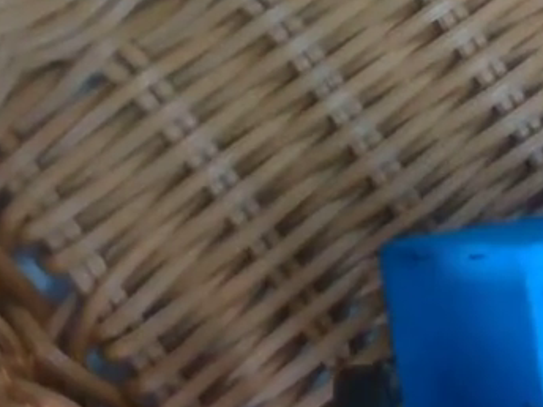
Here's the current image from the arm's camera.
1. Estimate the camera's range to the spot at pixel x=352, y=177. [inches]
6.0 in.
2. Let me check the distance from the spot at pixel x=307, y=63 to the spot at pixel x=352, y=177. [inches]
0.8 in.
3. Could you check if the spot at pixel x=307, y=63 is closer to the camera than 3 in?
No.
4. How far is the spot at pixel x=535, y=65 located from the spot at pixel x=387, y=325? [inches]
2.0 in.
5. How far does the spot at pixel x=387, y=325 lie from the point of view of this shot? [inches]
6.0 in.
